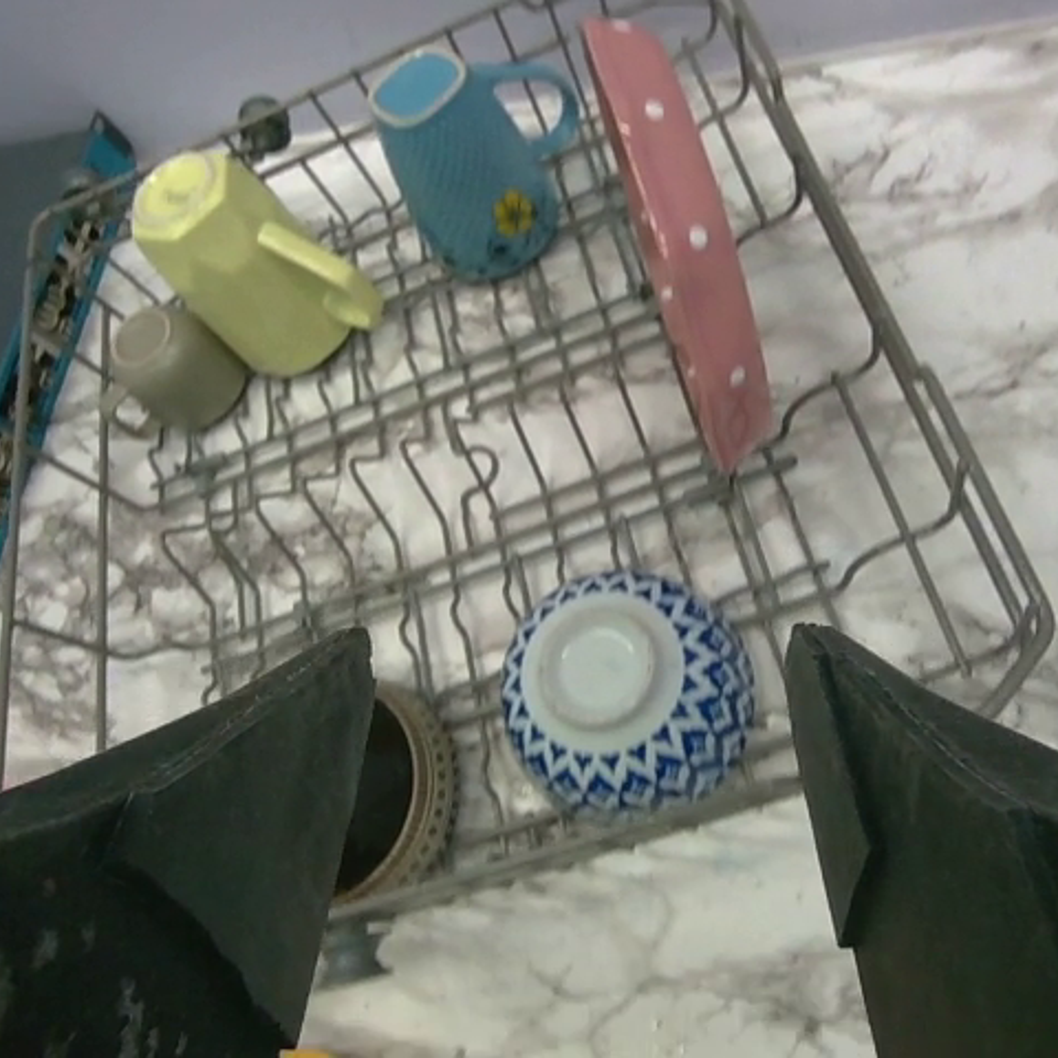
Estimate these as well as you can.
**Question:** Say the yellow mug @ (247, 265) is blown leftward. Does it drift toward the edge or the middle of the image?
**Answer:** the edge

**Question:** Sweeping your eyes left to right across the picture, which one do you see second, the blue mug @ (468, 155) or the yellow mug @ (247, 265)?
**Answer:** the blue mug

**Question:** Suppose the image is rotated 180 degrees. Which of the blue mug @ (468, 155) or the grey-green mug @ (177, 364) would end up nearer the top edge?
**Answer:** the grey-green mug

